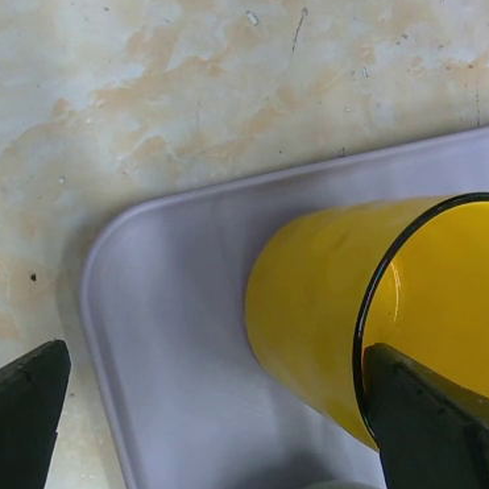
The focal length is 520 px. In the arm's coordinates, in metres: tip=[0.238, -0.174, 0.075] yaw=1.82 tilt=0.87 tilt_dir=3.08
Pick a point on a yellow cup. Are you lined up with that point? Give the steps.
Yellow cup: at (459, 280)
Going straight down, the gripper lands at: (165, 331)
Offset right in the picture ≈ 0.106 m
Offset up in the picture ≈ 0.020 m
Picture right, in the arm's axes = (cos(yaw), sin(yaw)) = (cos(1.82), sin(1.82)) = (-0.247, 0.969)
Picture up, in the arm's axes = (-sin(yaw), cos(yaw)) = (-0.969, -0.247)
Move = offset right × picture right + offset up × picture up = 0.106 × (-0.247, 0.969) + 0.020 × (-0.969, -0.247) = (-0.046, 0.098) m
Target = tip + move = (0.238, -0.174) + (-0.046, 0.098) = (0.192, -0.076) m
Distance to move = √((-0.046)² + 0.098²) = 0.108 m
Lined up (within 0.02 m)? 0.108 ≥ 0.02, so no
